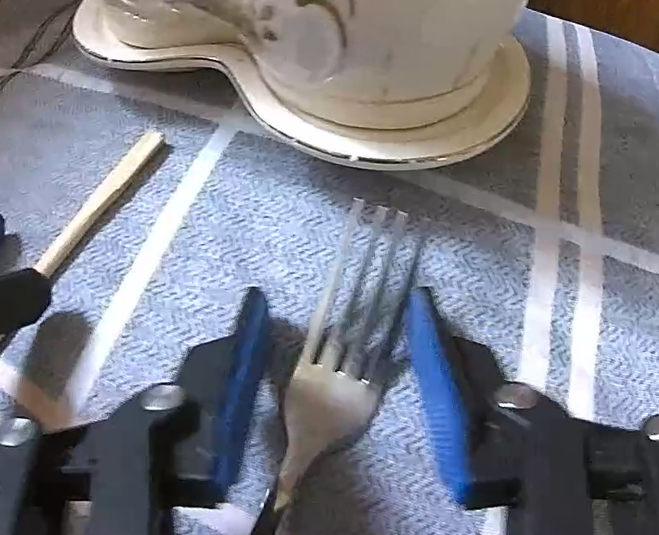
Q1. What distance is the point at (217, 380) from the camera at? In m, please. Digits only.
A1. 0.088

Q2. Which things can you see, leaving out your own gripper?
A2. Fork, thin stick, cream ceramic piece, striped cloth

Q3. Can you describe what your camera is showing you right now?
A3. My open gripper, with blue pads on its black fingers, is positioned around a fork lying on a grey-blue cloth with pale stripes. Beyond it is a cream ceramic piece with raised decoration and a metallic-looking rim, and a thin light-coloured stick lies off to the left.

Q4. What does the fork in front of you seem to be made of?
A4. It looks like it's made of shiny metal.

Q5. Would the silver fork at (342, 366) be farther from the viewpoint than the point at (530, 46)? Write 1 for yes and 0 for no.
A5. 0

